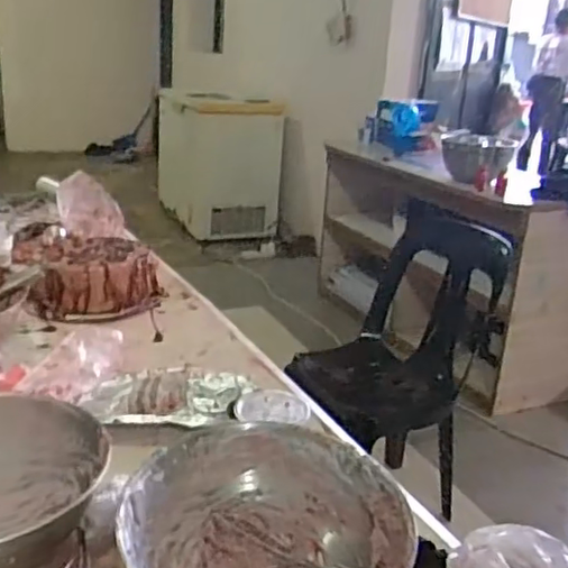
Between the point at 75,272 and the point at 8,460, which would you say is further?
the point at 75,272

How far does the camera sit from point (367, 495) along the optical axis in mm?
635

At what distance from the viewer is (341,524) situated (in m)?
0.643

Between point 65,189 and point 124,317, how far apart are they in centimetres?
48.8

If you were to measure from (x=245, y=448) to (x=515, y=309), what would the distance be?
5.663 feet

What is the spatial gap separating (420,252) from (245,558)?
144.1 centimetres

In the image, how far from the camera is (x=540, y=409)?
2.384 m

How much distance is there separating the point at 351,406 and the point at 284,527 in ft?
3.268

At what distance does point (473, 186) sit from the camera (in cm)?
215.9

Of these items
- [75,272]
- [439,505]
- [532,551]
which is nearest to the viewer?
[532,551]

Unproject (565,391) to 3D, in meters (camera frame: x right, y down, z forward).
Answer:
(0.901, 0.345, 2.284)

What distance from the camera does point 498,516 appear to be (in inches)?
92.59

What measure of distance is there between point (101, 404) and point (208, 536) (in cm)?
28.9

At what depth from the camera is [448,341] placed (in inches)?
70.63

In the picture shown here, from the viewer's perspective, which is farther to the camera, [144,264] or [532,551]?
[144,264]

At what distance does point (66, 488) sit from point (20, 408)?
95 mm

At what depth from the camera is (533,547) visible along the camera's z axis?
52.8 centimetres

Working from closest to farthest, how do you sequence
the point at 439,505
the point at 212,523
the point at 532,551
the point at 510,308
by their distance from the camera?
the point at 532,551
the point at 212,523
the point at 439,505
the point at 510,308

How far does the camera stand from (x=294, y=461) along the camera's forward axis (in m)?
0.679

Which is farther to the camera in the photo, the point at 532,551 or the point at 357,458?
the point at 357,458

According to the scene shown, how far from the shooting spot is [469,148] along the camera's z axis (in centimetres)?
224.5

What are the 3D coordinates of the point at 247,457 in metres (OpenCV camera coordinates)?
(-0.037, 0.172, 0.683)

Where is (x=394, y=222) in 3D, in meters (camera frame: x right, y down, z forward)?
(0.458, -0.255, 2.909)
